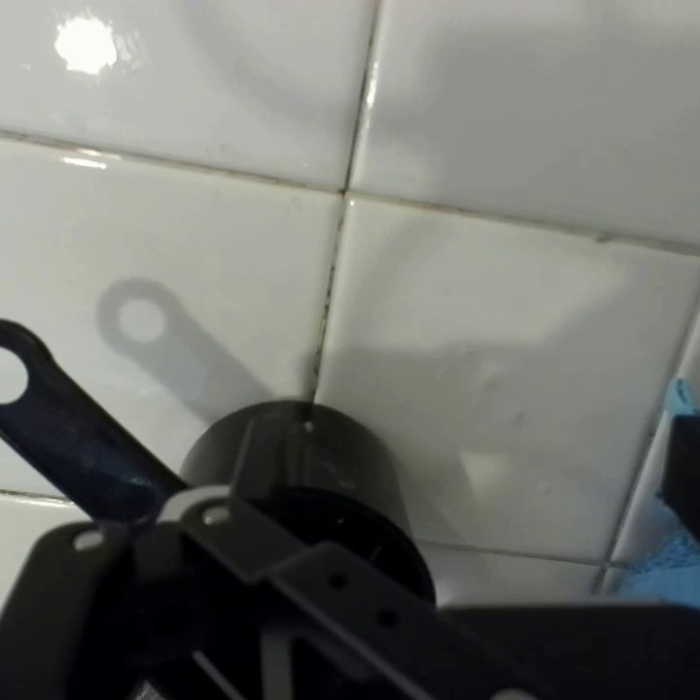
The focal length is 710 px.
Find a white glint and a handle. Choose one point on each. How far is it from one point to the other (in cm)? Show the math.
White glint: pixel (87, 46), depth ≈ 18.2 cm
Handle: pixel (76, 438), depth ≈ 16.9 cm
Gap in the image plane ≈ 9.9 cm
Depth gap = 18.2 - 16.9 = 1.3 cm
Total distance = √(gap in the image plane² + depth gap²) = √(9.9² + 1.3²) = 10.0 cm
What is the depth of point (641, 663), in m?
0.09
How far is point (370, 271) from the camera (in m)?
0.21
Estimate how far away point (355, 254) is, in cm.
20.4
